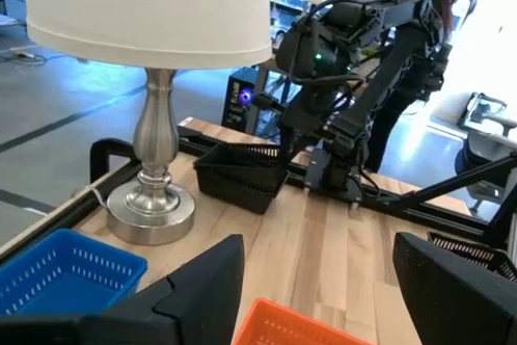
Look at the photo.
[request] how should the end effector move to reach the orange basket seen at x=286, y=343, relative to itself
I need it in centimeters.
[reply] 1.3 centimeters to the left / 23.6 centimeters down / 20.0 centimeters forward
